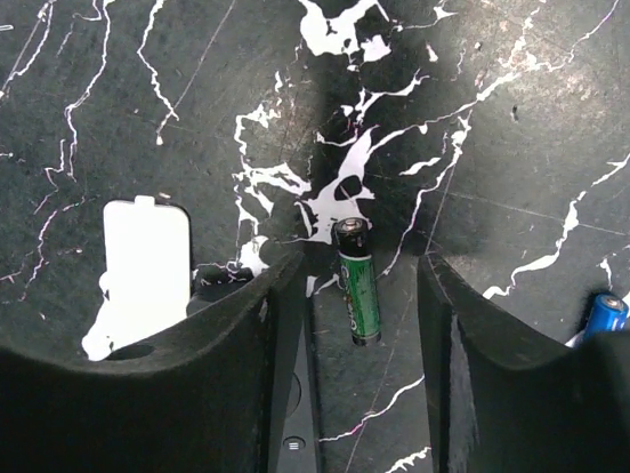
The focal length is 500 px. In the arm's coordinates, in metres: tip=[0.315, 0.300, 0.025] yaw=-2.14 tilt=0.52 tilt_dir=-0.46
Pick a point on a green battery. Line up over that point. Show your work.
Green battery: pixel (357, 275)
Where the gripper would land: (358, 260)
Offset right in the picture: about 0.000 m
Offset up in the picture: about -0.005 m
Picture right, in the arm's axes = (cos(yaw), sin(yaw)) = (cos(-2.14), sin(-2.14)) = (-0.539, -0.842)
Picture up, in the arm's axes = (-sin(yaw), cos(yaw)) = (0.842, -0.539)
Move = offset right * picture right + offset up * picture up = 0.000 * (-0.539, -0.842) + (-0.005) * (0.842, -0.539) = (-0.004, 0.003) m
Goal = tip + move = (0.315, 0.300) + (-0.004, 0.003) = (0.311, 0.303) m
Distance to move = sqrt((-0.004)^2 + 0.003^2) = 0.005 m
Lined up to begin with (within 0.02 m)? 0.005 < 0.02, so yes
